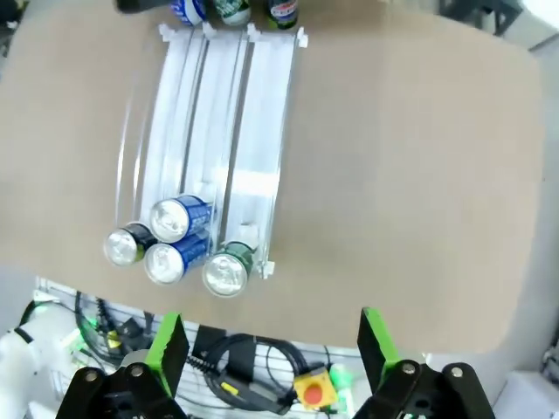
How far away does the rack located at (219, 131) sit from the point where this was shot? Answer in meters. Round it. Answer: 0.47 m.
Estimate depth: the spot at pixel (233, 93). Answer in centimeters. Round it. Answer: 46 cm.
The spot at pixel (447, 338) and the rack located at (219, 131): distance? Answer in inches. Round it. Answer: 21 in.
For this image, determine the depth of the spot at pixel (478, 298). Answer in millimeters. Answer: 476 mm.
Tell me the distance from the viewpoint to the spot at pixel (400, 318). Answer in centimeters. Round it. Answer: 49 cm.
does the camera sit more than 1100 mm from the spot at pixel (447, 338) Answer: No.
